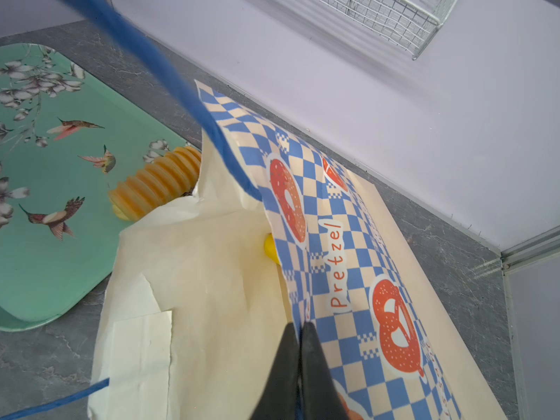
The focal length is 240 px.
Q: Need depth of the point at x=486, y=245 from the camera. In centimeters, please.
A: 52.9 cm
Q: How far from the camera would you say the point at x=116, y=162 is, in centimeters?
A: 40.2 cm
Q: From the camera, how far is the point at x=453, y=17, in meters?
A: 0.339 m
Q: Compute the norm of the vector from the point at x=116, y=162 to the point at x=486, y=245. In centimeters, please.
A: 78.3 cm
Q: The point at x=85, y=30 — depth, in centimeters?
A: 56.3 cm
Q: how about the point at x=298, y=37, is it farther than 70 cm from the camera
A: nope
